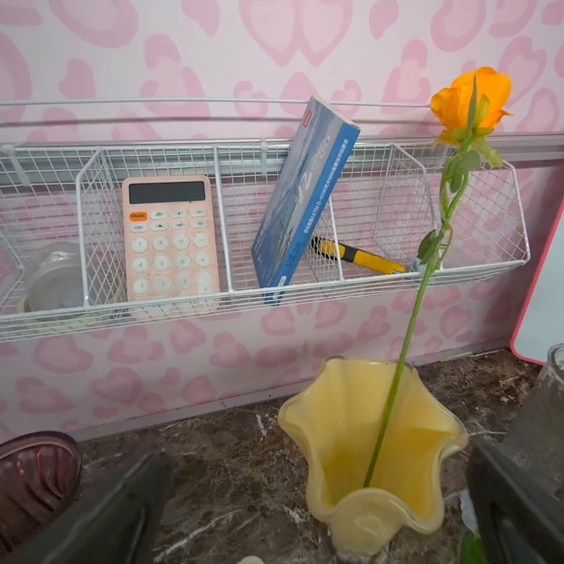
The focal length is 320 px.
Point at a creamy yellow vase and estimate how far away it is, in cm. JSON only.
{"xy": [370, 439], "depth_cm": 33.1}
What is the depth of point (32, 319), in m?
0.255
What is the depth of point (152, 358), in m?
0.495
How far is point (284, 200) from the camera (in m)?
0.330
